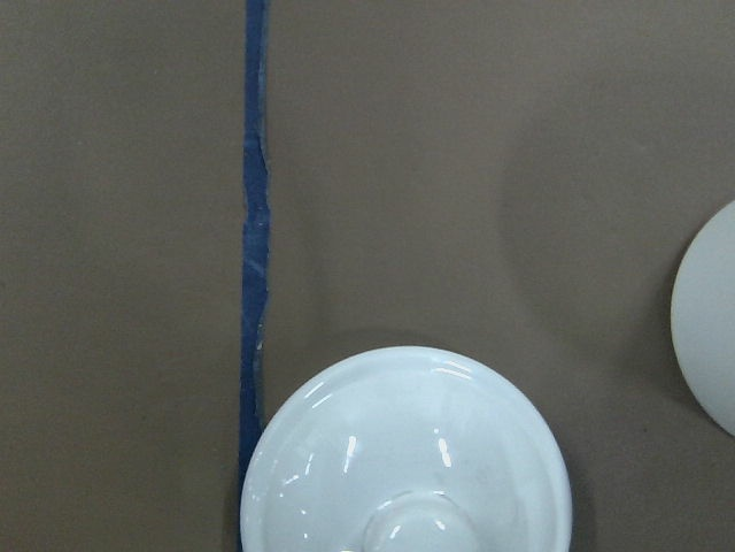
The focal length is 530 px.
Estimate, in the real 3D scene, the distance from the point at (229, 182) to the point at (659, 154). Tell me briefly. It's about 0.157 m.
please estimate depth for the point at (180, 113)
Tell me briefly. 0.189 m from the camera.
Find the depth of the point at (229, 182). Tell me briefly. It's 0.189 m away.
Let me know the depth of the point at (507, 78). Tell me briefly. Its depth is about 0.195 m.
